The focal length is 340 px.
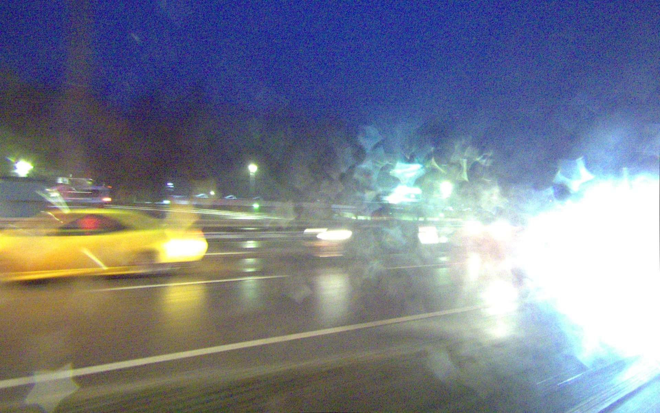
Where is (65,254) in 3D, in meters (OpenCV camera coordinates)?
(-4.73, 0.78, 5.99)

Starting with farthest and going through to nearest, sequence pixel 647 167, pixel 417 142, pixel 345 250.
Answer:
pixel 417 142 → pixel 647 167 → pixel 345 250

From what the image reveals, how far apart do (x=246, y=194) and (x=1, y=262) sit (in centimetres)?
6003

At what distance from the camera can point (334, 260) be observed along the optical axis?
9.00 meters

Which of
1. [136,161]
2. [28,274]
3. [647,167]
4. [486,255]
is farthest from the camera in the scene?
[647,167]

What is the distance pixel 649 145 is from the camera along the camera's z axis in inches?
1414

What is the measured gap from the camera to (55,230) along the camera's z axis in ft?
19.5

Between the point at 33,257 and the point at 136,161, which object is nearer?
the point at 33,257

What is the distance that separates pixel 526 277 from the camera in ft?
9.88

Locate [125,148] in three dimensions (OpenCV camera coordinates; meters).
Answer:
(-14.66, -4.13, 24.04)

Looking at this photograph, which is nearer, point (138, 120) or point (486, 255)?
point (486, 255)

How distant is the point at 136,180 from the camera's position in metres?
24.5

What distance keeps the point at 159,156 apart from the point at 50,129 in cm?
2640

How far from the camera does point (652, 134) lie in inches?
1412

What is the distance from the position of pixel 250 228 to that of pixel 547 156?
4856 centimetres

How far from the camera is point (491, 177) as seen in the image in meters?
43.8

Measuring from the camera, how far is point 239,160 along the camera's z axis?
1183 inches

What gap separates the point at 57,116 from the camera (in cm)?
4046

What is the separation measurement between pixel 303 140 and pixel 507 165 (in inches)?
1083

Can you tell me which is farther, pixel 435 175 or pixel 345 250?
pixel 435 175

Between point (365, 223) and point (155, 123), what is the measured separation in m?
21.8

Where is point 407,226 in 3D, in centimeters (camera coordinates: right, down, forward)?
(221, 50, 997)

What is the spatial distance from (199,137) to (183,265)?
1674 inches
